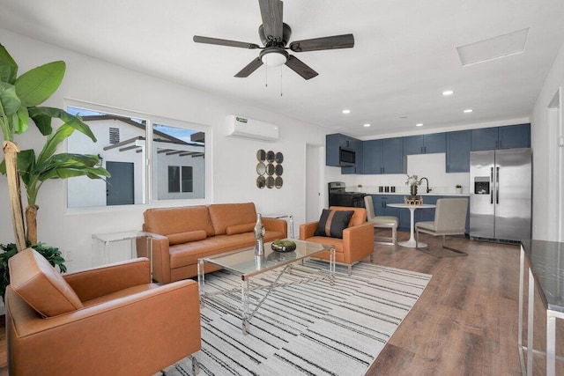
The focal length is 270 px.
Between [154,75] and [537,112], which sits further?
[537,112]

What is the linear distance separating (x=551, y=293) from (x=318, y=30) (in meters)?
2.39

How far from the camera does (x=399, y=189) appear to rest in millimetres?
7258

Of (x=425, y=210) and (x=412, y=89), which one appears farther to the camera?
(x=425, y=210)

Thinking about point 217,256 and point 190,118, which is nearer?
point 217,256

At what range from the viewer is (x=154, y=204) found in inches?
143

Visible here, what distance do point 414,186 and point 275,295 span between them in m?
3.84

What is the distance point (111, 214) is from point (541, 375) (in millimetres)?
3999

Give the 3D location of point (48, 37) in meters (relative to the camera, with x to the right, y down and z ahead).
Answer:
(-2.23, -1.44, 2.59)

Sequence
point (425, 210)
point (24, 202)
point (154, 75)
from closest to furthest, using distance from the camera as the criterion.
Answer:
point (24, 202) → point (154, 75) → point (425, 210)

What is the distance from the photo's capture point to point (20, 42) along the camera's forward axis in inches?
101

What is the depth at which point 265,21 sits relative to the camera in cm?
184

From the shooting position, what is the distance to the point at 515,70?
326cm

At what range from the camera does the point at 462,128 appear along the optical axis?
20.6ft

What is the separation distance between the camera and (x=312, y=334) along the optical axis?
210cm

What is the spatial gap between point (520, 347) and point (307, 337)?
1.43m

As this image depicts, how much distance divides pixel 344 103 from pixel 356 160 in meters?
3.03

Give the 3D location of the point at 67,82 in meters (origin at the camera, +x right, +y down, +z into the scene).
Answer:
(-2.26, -1.11, 2.85)

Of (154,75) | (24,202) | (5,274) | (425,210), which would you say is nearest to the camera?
(5,274)

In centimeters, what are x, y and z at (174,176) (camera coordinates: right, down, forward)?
(-157, -17, 392)

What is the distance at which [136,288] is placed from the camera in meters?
1.92

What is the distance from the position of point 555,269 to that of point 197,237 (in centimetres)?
328

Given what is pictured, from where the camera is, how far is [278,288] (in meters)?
3.02
